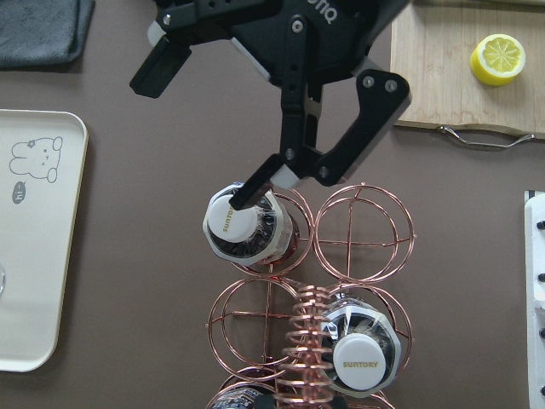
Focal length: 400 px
Operator: Let me know the depth of point <460, 317>.
Robot: 451 millimeters
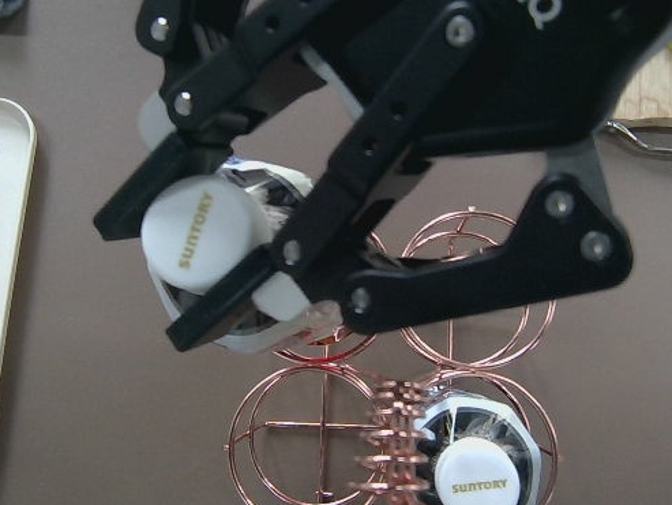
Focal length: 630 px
Operator: Let me know the depth of point <530, 336>.
Robot: 461 millimeters
